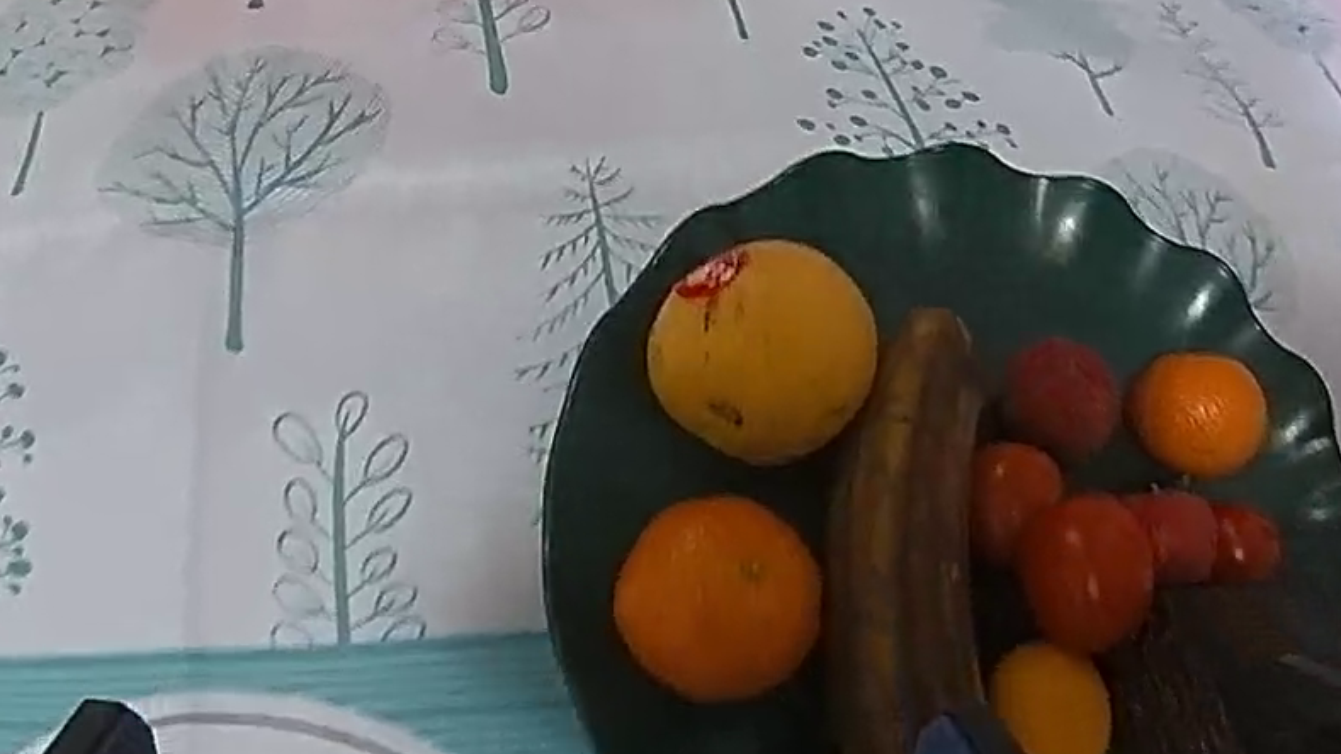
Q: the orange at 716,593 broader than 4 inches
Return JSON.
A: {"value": false}
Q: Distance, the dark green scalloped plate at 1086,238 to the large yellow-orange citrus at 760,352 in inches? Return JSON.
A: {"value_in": 5.3}
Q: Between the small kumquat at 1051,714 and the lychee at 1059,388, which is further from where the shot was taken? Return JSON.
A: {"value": "lychee"}
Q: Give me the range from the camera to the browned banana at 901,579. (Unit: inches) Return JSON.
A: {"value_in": 8.4}
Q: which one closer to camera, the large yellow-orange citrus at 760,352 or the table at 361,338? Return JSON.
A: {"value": "large yellow-orange citrus"}
